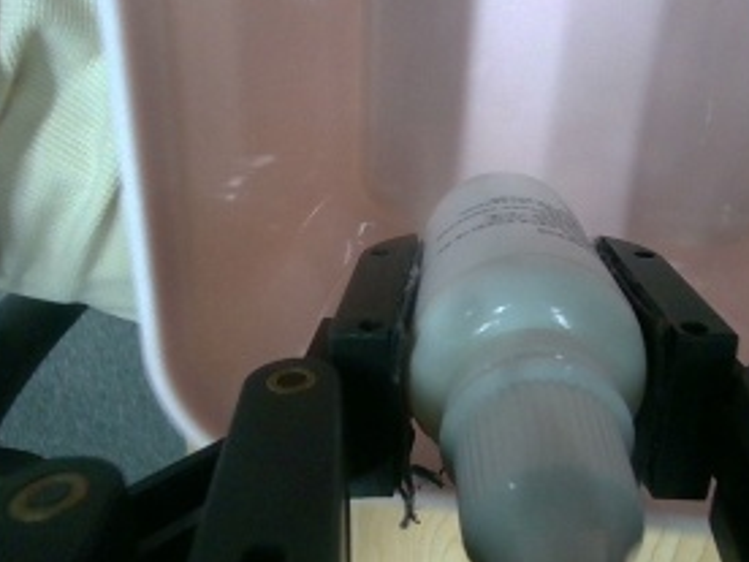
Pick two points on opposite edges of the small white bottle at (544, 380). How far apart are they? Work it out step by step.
Real span ≈ 3.0 cm
Edges: (411, 380), (641, 380)
Span in the image = 641 - 411 = 230 px
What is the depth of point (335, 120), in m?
0.195
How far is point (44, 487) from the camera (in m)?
0.056
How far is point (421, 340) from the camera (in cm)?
7.8
